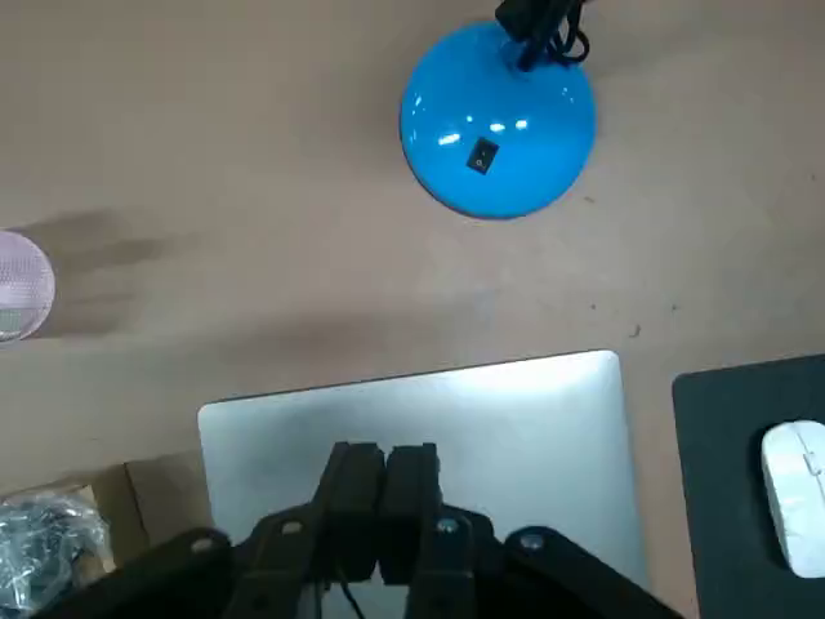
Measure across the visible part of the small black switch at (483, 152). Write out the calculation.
Actual size ≈ 2.0 cm
Edges: (475, 169), (489, 141)
Apparent size = sqrt((489 - 475)^2 + (169 - 141)^2) = 31 px
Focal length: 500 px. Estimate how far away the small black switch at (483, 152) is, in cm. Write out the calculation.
Distance = focal length * actual size / apparent size = 500 * 2.0 / 31 = 32.3 cm
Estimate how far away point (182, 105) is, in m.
0.36
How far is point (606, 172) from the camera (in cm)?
36.5
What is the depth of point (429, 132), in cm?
35.3
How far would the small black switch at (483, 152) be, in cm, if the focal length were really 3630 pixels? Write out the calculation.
Distance = focal length * actual size / apparent size = 3630 * 2.0 / 31 = 234.2 cm
